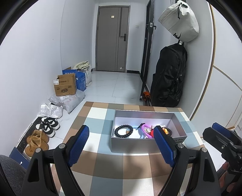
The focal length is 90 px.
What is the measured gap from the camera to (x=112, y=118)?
31.2 cm

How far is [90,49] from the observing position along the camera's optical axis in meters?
1.978

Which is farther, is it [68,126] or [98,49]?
[98,49]

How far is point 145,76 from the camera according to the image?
106.4 cm

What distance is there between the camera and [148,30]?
73.5 cm

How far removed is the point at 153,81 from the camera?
65.3 centimetres

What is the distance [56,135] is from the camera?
652mm

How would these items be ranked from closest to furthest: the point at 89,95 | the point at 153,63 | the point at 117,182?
the point at 117,182, the point at 153,63, the point at 89,95

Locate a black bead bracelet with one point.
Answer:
(122,131)

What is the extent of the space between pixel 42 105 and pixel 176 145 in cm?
108.2

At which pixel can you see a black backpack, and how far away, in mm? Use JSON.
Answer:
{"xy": [169, 78], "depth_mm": 462}

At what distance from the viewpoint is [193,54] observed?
1.137 ft

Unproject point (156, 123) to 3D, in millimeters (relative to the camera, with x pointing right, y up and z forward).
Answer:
(111, -65, 270)

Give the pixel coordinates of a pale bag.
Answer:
(180, 21)

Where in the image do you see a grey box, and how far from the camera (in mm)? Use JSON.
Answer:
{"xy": [145, 143], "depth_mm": 178}

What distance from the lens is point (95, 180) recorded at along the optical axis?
134 millimetres

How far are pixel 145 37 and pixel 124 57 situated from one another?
0.775 metres

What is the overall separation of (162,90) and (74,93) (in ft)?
3.089

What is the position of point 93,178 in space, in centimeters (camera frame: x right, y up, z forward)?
(-5.5, -15.7, 13.8)

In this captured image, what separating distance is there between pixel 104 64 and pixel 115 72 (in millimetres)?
386

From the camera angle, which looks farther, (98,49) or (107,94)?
(98,49)

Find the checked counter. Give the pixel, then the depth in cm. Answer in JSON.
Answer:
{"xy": [96, 144], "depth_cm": 21.6}
